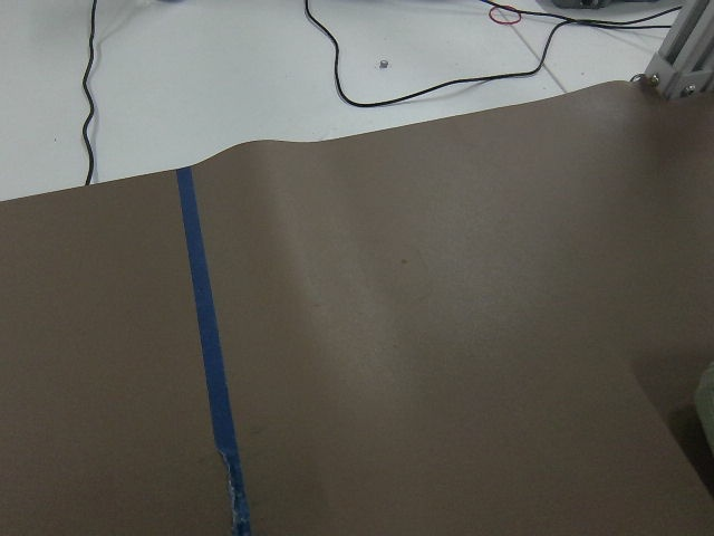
Prompt: I'd like to know the distance between the spot at pixel (70, 318) and the spot at pixel (509, 383). (Unit: mm) Number only.
Response: 244

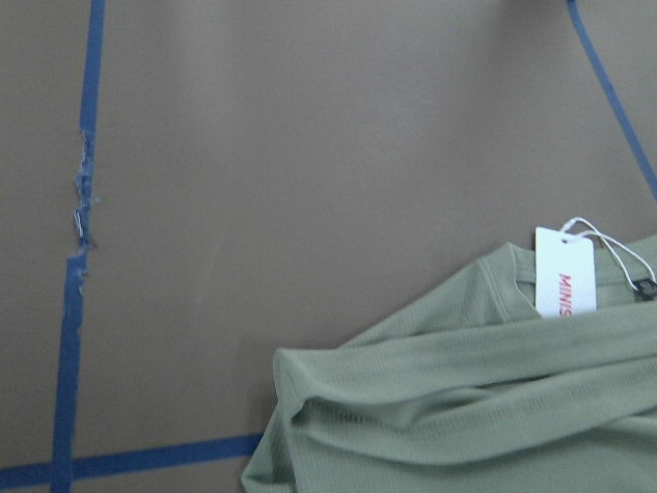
Prompt: I'd like to know the distance between the spot at pixel (539, 322) and the spot at pixel (163, 143). (Unit: mm) Number only.
Response: 256

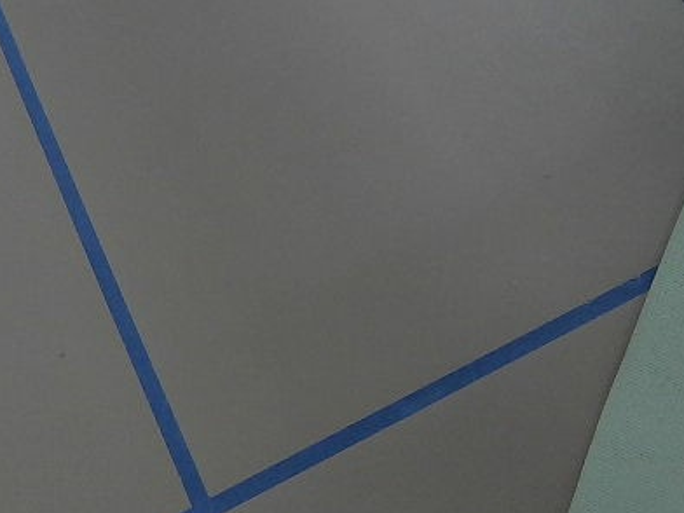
Prompt: I'd like to know the distance between the spot at pixel (105, 463) and the spot at pixel (56, 320). (Unit: mm) Number only.
Response: 88

